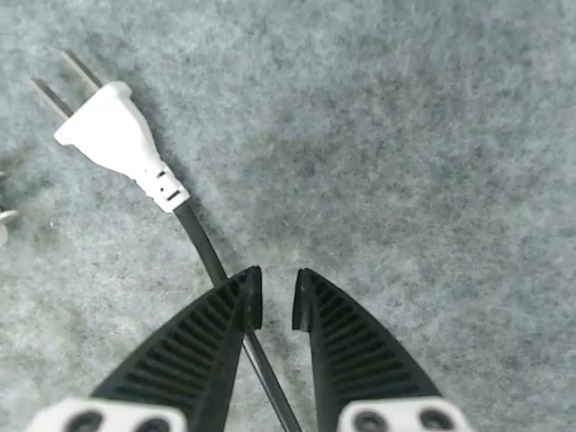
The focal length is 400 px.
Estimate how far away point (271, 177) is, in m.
0.130
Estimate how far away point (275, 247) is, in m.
0.135
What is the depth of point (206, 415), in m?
0.080
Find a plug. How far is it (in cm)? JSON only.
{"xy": [109, 130], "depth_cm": 11.9}
